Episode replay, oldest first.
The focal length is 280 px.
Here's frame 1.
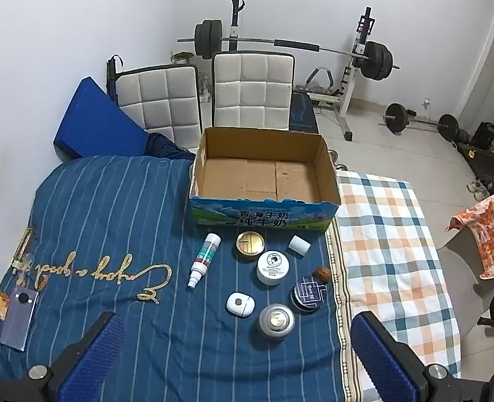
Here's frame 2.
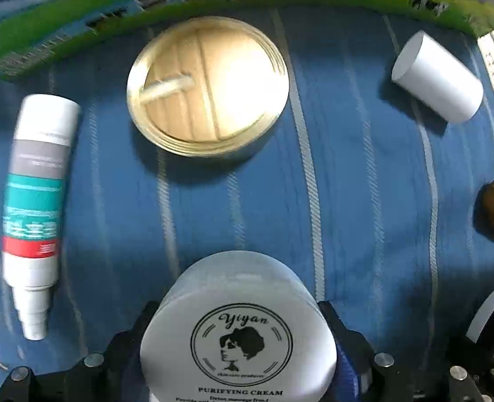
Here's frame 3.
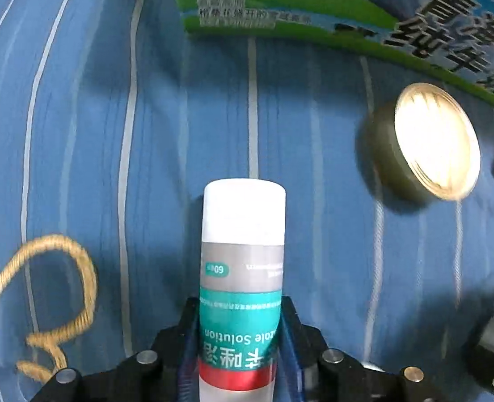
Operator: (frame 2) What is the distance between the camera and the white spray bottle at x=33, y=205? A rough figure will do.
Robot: Around 0.12 m.
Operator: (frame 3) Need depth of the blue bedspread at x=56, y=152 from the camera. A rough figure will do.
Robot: Around 0.12 m.
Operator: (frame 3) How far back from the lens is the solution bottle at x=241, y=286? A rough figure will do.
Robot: Around 0.09 m.
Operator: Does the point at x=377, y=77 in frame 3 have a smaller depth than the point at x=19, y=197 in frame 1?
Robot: Yes.
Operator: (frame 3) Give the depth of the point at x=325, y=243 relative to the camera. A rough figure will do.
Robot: Around 0.12 m.
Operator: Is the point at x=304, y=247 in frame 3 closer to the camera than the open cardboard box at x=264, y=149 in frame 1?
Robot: Yes.
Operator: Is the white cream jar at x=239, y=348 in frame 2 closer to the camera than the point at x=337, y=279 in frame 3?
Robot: Yes.
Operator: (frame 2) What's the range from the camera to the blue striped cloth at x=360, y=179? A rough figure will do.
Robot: Around 0.12 m.
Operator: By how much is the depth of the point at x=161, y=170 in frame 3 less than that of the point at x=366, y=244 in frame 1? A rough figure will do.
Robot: 0.53 m.
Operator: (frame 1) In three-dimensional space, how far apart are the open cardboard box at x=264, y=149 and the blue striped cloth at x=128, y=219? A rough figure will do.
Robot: Around 0.43 m.
